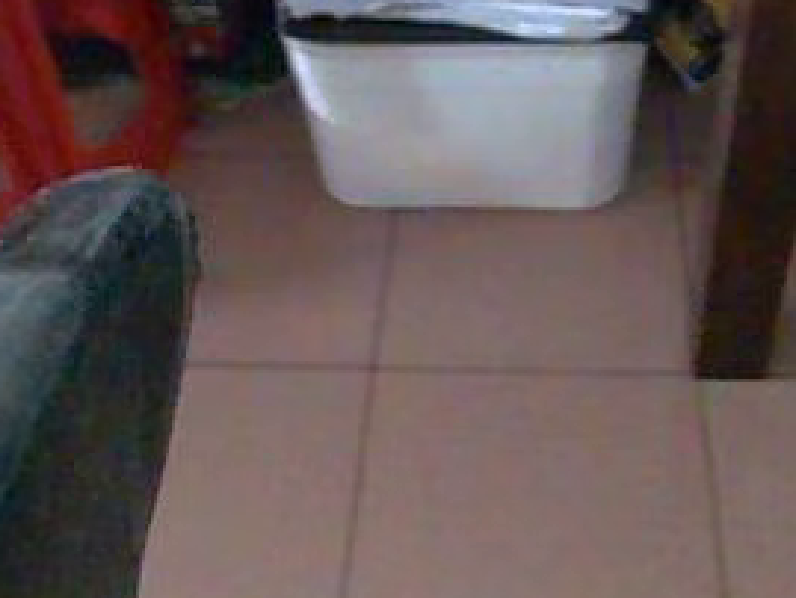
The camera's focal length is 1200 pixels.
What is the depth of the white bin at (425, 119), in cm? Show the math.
Actual span ≈ 28.6 cm
Edge pixels: (308, 114), (630, 128)
Span in the image = sqrt((630 - 308)^2 + (128 - 114)^2) = 322 px
Distance from the camera = focal length * actual span / span in the image = 1200 * 28.6 / 322 = 106.6 cm
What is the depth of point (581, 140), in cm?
105.6
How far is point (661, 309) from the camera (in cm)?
103.7
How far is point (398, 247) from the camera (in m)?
1.110
